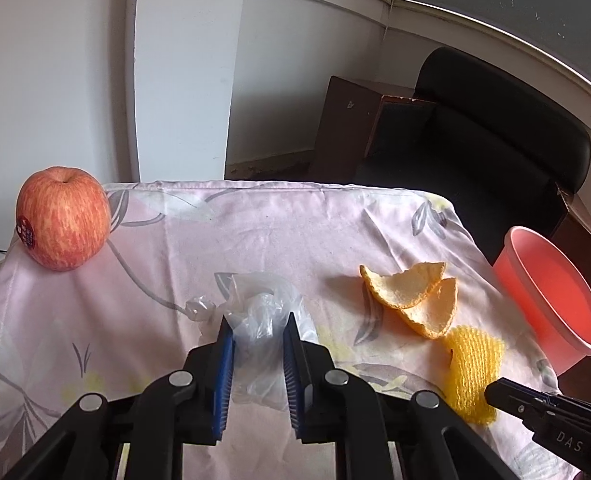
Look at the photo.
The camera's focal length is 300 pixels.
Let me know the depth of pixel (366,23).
Approx. 1145 millimetres

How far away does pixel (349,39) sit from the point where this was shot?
Approx. 1161 millimetres

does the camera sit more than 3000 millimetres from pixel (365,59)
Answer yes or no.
No

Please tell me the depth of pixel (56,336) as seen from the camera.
Approx. 144 millimetres

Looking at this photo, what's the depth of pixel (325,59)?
Approx. 1159 millimetres

